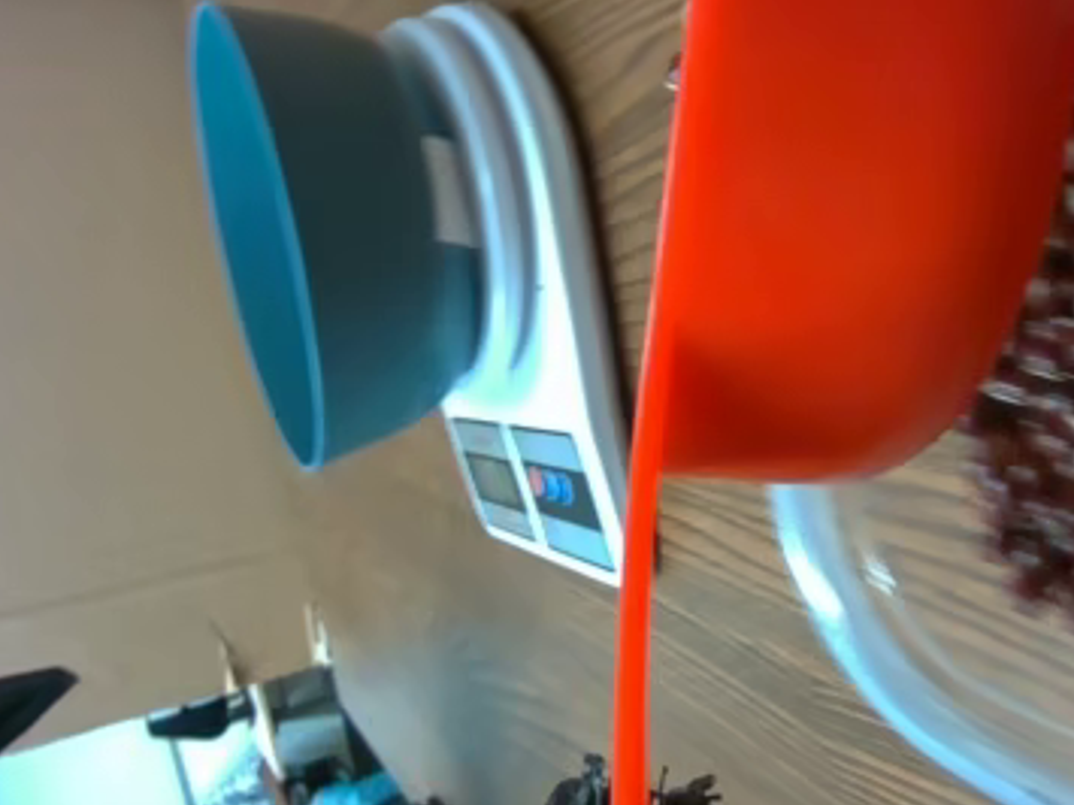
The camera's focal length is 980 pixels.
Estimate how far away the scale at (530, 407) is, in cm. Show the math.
Real span ≈ 21.3 cm
Edge pixels: (467, 5), (557, 561)
Span in the image = √((557 − 467)² + (561 − 5)²) = 563 px
Distance from the camera = focal length × real span ÷ span in the image = 980 × 21.3 ÷ 563 = 37.1 cm
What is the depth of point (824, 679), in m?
0.291
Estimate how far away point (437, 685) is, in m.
0.722
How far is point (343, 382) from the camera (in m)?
0.315
